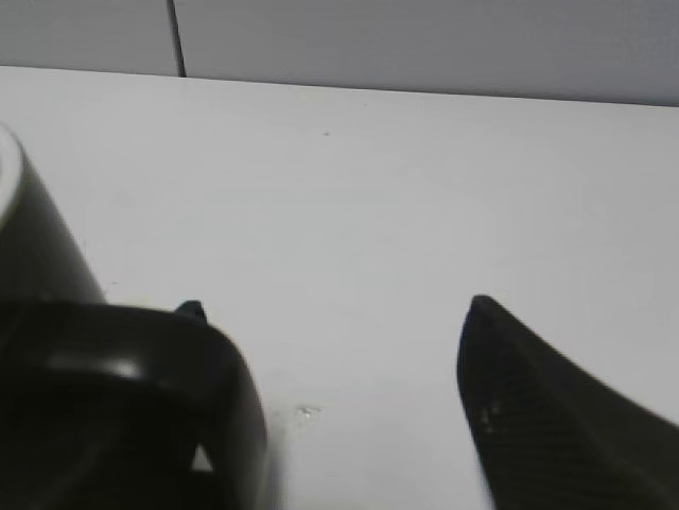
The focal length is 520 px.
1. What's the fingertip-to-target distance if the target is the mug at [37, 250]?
67 millimeters
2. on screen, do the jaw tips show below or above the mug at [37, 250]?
below
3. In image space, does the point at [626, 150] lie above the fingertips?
yes
